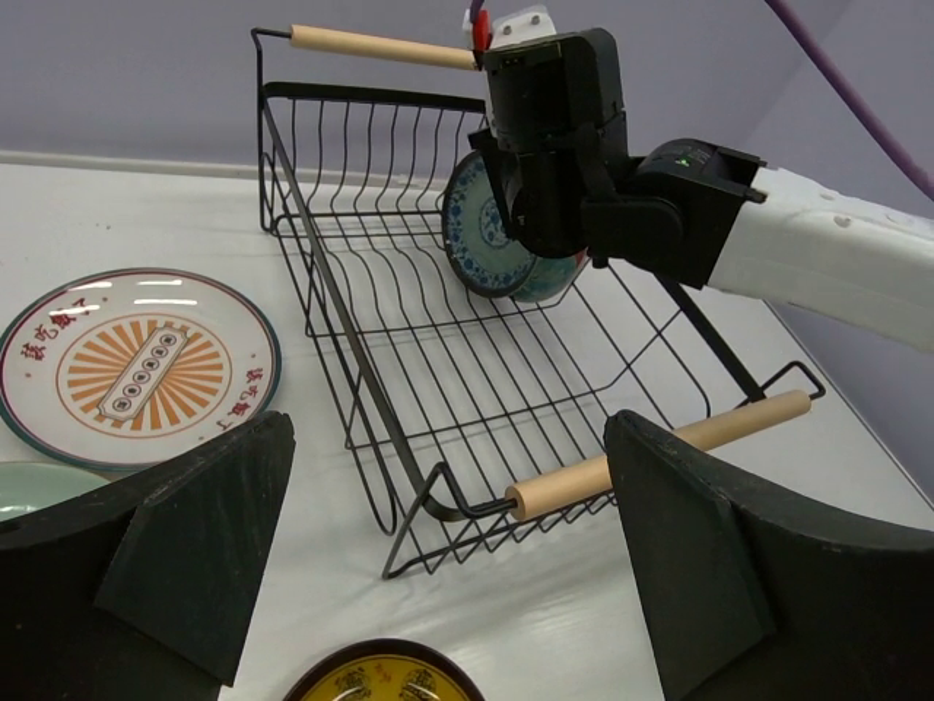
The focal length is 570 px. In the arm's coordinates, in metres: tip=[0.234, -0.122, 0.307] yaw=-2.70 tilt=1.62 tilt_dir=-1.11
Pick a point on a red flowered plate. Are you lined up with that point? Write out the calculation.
Red flowered plate: at (132, 365)
Where the gripper would land if it went straight down: (321, 680)
Error right in the picture ≈ -0.186 m
Error up in the picture ≈ 0.211 m
Picture right, in the arm's axes = (cos(yaw), sin(yaw)) = (cos(-2.70), sin(-2.70)) = (-0.904, -0.427)
Picture up, in the arm's axes = (-sin(yaw), cos(yaw)) = (0.427, -0.904)
Move = error right * picture right + error up * picture up = -0.186 * (-0.904, -0.427) + 0.211 * (0.427, -0.904) = (0.258, -0.111) m
Goal = tip + move = (0.234, -0.122) + (0.258, -0.111) = (0.492, -0.233) m
Distance to move = sqrt(0.258^2 + (-0.111)^2) = 0.281 m
Lined up (within 0.02 m)? 0.281 >= 0.02, so no
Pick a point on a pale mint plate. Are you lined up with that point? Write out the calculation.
Pale mint plate: at (31, 485)
Where the gripper would land if it went straight down: (321, 680)
Error right in the picture ≈ -0.203 m
Error up in the picture ≈ 0.096 m
Picture right, in the arm's axes = (cos(yaw), sin(yaw)) = (cos(-2.70), sin(-2.70)) = (-0.904, -0.427)
Picture up, in the arm's axes = (-sin(yaw), cos(yaw)) = (0.427, -0.904)
Move = error right * picture right + error up * picture up = -0.203 * (-0.904, -0.427) + 0.096 * (0.427, -0.904) = (0.225, 0.000) m
Goal = tip + move = (0.234, -0.122) + (0.225, 0.000) = (0.459, -0.122) m
Distance to move = sqrt(0.225^2 + 0.000^2) = 0.225 m
Lined up (within 0.02 m)? 0.225 >= 0.02, so no
